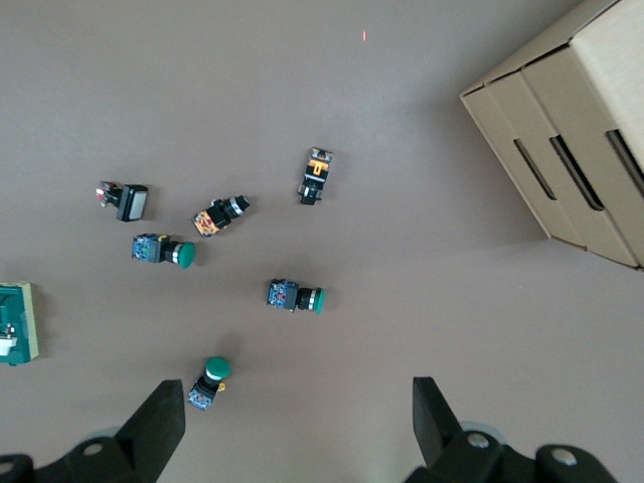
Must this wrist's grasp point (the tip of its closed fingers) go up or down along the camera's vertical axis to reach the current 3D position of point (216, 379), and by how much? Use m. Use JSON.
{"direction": "down", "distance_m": 0.145}

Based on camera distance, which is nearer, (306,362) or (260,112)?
(260,112)

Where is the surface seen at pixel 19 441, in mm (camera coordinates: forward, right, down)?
(643, -507, 329)

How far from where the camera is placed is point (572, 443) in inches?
24.61

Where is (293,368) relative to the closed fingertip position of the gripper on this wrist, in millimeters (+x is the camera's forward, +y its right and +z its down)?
(443, -38, 136)

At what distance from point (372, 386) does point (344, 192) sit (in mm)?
307

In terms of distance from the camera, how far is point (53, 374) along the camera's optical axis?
0.616 meters

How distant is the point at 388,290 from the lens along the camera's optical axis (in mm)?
577

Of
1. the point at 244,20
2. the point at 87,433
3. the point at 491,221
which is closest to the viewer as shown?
the point at 244,20

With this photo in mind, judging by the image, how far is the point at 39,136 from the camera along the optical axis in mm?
537

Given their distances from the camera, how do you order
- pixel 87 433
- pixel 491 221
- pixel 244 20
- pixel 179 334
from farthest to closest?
pixel 87 433
pixel 179 334
pixel 491 221
pixel 244 20

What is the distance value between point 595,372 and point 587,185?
377mm

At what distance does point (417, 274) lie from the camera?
1.873 ft

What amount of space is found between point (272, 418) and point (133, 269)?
12.56 inches

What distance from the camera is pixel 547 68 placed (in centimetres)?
31.4

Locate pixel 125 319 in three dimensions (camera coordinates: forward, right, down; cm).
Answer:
(59.3, -30.5, 11.7)

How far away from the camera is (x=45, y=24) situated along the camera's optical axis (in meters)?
0.508

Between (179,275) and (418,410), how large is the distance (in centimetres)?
50.2

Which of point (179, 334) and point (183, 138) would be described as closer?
point (183, 138)

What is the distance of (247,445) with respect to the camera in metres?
0.638

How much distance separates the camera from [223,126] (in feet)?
1.740

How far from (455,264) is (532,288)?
0.123 m

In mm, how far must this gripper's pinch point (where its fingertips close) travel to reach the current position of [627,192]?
330

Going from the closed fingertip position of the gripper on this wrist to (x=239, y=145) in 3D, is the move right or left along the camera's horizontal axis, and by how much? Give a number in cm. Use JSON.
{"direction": "left", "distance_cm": 10.5}

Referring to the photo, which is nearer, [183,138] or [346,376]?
[183,138]

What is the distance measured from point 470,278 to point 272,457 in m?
0.434

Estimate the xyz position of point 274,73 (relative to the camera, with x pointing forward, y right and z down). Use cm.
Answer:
(51.5, -6.7, -22.5)
